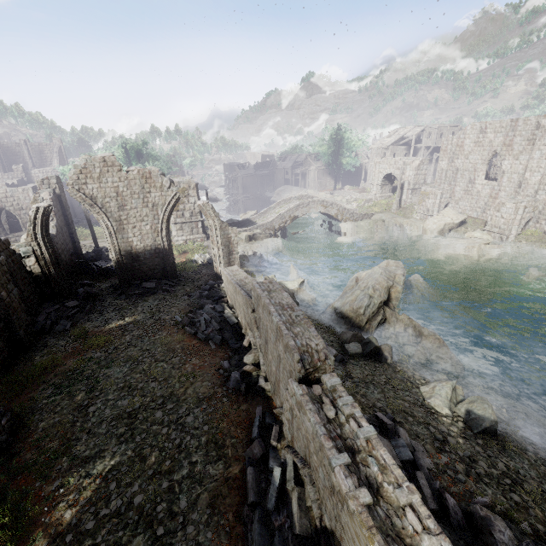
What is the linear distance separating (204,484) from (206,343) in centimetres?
572

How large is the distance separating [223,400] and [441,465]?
5.81 m

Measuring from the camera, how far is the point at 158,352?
1070 cm

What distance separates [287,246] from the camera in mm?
30953

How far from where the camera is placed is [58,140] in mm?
51281

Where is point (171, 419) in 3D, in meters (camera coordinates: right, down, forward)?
(-2.85, 4.09, 7.62)

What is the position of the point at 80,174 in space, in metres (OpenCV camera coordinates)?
(-9.79, -5.02, 13.90)

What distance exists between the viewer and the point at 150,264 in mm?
16953

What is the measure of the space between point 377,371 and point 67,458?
9.95 metres

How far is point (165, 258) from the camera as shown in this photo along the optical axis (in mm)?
16984

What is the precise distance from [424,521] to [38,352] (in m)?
14.0

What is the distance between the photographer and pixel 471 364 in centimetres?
1300

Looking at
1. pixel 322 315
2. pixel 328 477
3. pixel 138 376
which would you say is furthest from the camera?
pixel 322 315

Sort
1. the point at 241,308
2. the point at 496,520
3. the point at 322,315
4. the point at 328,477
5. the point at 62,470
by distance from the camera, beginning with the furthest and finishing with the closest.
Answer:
the point at 322,315, the point at 241,308, the point at 62,470, the point at 496,520, the point at 328,477

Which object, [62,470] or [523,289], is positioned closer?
[62,470]

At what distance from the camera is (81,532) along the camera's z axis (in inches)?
212

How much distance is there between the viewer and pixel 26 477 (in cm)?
649

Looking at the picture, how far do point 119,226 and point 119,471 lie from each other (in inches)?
500

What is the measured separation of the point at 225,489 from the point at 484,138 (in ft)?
122

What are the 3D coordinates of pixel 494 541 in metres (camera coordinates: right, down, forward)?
(3.70, 4.49, 4.57)

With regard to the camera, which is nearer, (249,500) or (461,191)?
(249,500)

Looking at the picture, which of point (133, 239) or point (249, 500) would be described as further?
point (133, 239)

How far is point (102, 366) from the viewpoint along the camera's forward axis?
33.2 ft
